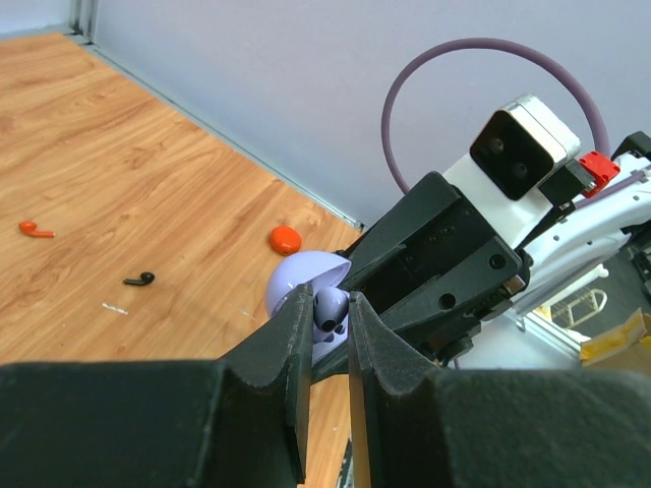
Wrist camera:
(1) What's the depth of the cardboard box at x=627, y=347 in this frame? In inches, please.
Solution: 28.8in
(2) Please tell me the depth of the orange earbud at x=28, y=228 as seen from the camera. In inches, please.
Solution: 16.5in
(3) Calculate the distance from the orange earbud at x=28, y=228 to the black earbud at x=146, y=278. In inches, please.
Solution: 5.1in
